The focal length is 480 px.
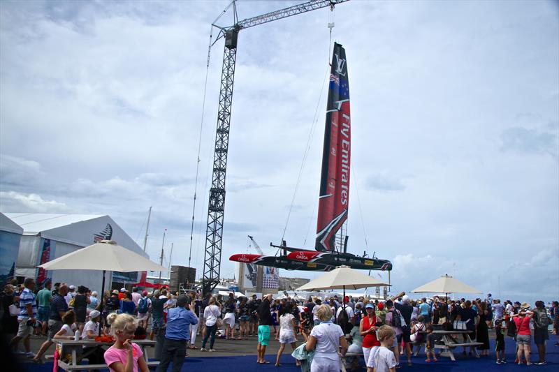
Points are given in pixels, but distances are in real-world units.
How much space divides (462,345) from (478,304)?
1.30 m

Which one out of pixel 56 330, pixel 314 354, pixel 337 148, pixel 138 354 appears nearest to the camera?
pixel 138 354

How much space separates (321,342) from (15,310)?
274 inches

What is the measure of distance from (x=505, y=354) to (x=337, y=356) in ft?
38.3

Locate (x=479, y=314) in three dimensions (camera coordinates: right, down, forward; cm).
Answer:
(600, 385, 1423)

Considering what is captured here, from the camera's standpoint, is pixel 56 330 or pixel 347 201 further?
pixel 347 201

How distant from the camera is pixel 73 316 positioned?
912cm

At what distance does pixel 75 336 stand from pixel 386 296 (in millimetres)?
21854

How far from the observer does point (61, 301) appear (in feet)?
37.0

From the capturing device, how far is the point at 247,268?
166 ft

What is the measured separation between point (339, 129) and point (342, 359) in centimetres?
2247

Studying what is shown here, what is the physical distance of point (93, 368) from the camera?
719cm

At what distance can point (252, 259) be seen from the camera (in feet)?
90.1

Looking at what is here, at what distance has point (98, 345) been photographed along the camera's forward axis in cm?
774

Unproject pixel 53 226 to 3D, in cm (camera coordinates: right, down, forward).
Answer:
(-1097, 197, 2306)

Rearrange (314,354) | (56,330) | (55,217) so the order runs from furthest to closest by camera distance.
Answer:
(55,217)
(56,330)
(314,354)

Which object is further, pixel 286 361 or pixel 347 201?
pixel 347 201

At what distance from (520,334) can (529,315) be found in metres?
0.60

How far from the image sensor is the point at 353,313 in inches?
658

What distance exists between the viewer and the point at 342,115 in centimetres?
3170

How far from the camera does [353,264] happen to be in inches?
1151

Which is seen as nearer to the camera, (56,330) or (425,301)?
(56,330)

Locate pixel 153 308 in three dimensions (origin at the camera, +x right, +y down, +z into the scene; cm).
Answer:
(-297, 290, 1120)
